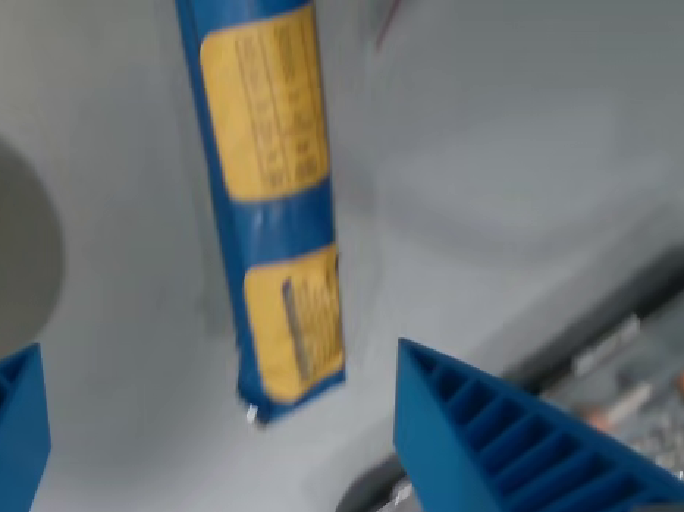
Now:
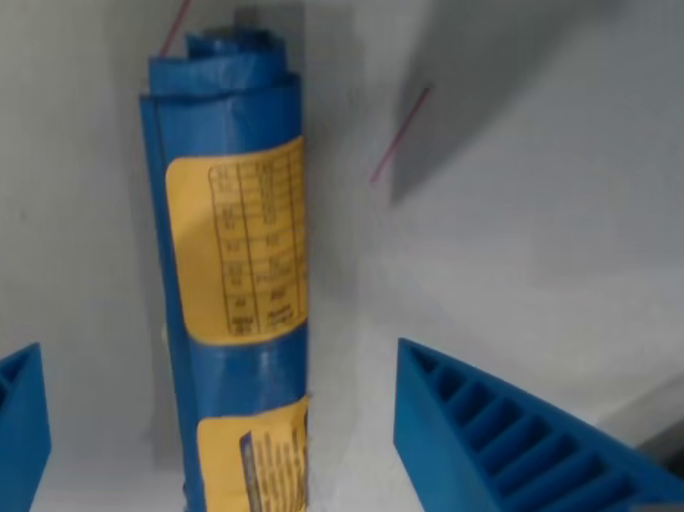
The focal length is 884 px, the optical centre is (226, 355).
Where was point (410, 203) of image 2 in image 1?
[410, 69]
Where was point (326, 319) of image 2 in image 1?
[347, 183]
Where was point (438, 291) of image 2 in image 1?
[442, 148]
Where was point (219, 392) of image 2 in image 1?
[260, 242]
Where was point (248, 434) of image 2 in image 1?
[288, 280]
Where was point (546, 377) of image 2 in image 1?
[545, 219]
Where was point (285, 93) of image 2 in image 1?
out of view
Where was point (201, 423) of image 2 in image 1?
[247, 274]
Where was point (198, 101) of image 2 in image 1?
out of view
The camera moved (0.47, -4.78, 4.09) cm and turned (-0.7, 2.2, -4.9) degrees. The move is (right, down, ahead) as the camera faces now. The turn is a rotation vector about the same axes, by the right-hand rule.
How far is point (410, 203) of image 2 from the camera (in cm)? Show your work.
Same point in image 1: (410, 69)
Lens distortion: small
Corrected for the turn = (410, 69) rotated by (0.7, -2.2, 4.9) degrees = (400, 75)
Disparity in y = 75 - 203 = -128 px
Pixels from centre = 75 - 355 = -280 px
Depth = (focal length × move down - pixels from centre × move ahead) / disparity = (884 × (-4.78) - (-280) × 4.09) / (-128) = (-4225.52 - (-1145.2)) / (-128) = -3080.32 / (-128) = 24.1 cm
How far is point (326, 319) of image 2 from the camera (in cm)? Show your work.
Same point in image 1: (347, 183)
Lens distortion: small
Corrected for the turn = (347, 183) rotated by (0.7, -2.2, 4.9) degrees = (328, 182)
Disparity in y = 182 - 319 = -137 px
Pixels from centre = 182 - 355 = -173 px
Depth = (focal length × move down - pixels from centre × move ahead) / disparity = (884 × (-4.78) - (-173) × 4.09) / (-137) = (-4225.52 - (-707.57)) / (-137) = -3517.95 / (-137) = 25.7 cm
